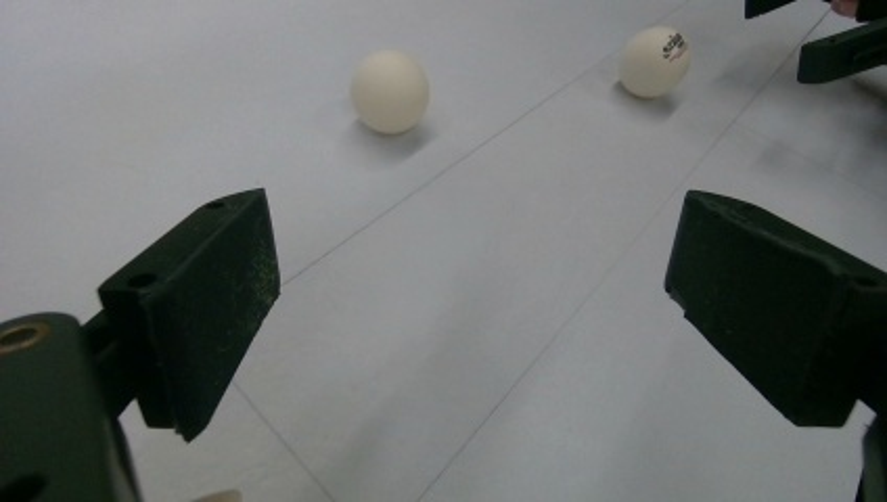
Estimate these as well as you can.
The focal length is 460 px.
Q1. Before I do anything, I need to know how wide the ping-pong ball at (390, 84) is. Answer in centimetres. Answer in a sentence.
A1. Edge to edge, the ping-pong ball at (390, 84) spans 3.8 cm.

Q2. Estimate how far from the lens the ping-pong ball at (390, 84) is. Answer in centimetres. Answer in a sentence.
A2. The distance between the lens and the ping-pong ball at (390, 84) is 21.5 cm.

